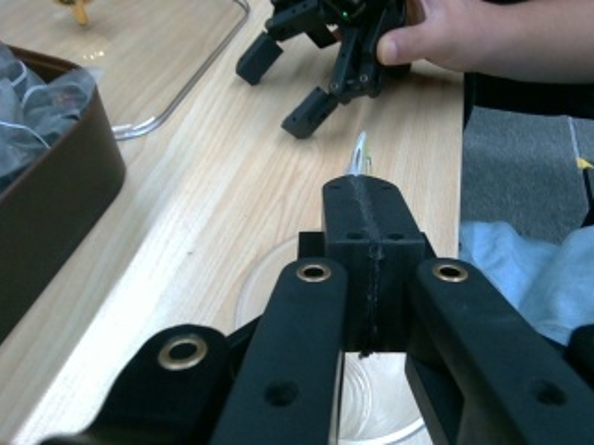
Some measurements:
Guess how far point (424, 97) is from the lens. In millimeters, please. ~356 millimetres
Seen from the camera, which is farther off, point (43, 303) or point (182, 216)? point (182, 216)
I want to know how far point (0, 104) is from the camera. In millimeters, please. ~216 millimetres
